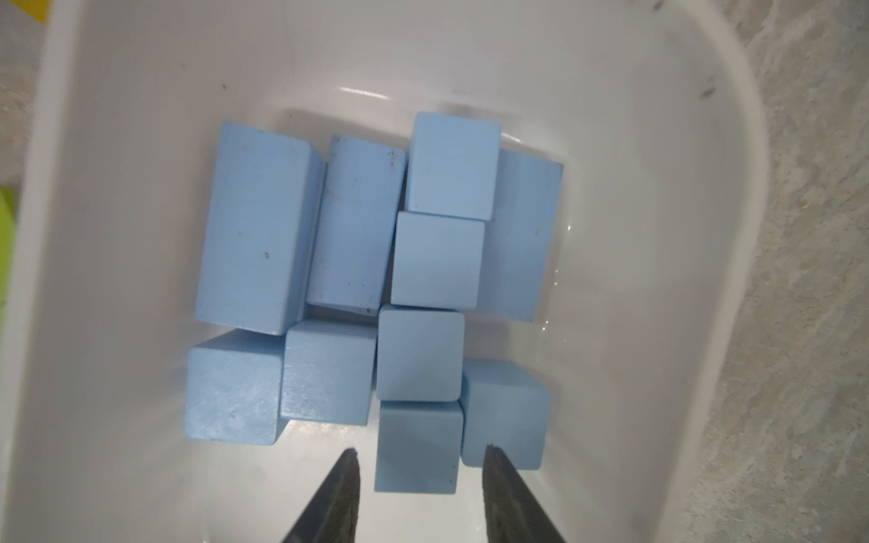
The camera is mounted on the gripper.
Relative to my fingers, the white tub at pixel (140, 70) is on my left.
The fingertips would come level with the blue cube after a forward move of 0.011 m.
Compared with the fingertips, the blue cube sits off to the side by 0.003 m to the left.
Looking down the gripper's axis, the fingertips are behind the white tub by 0.027 m.
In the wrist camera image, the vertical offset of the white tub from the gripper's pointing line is 0.099 m up.
